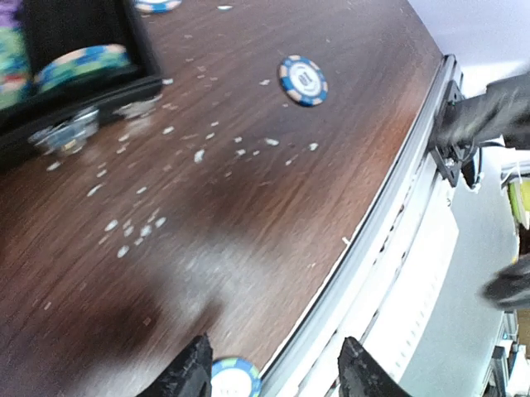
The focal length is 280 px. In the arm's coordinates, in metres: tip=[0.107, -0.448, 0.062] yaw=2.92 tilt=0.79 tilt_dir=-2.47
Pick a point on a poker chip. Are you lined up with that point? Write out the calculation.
Poker chip: at (302, 80)
Spot straight below the gripper: (221, 319)
Offset right in the picture ~ 0.050 m
Offset up in the picture ~ 0.153 m
Picture right, in the arm's axes = (cos(yaw), sin(yaw)) = (cos(2.92), sin(2.92)) = (-0.976, 0.220)
Picture up, in the arm's axes = (-sin(yaw), cos(yaw)) = (-0.220, -0.976)
Move = offset right * picture right + offset up * picture up = 0.050 * (-0.976, 0.220) + 0.153 * (-0.220, -0.976) = (-0.082, -0.138) m
Target = tip + move = (0.107, -0.448) + (-0.082, -0.138) = (0.025, -0.586) m
Distance to move = sqrt((-0.082)**2 + (-0.138)**2) = 0.161 m
Lined up (within 0.02 m)? 0.161 >= 0.02, so no
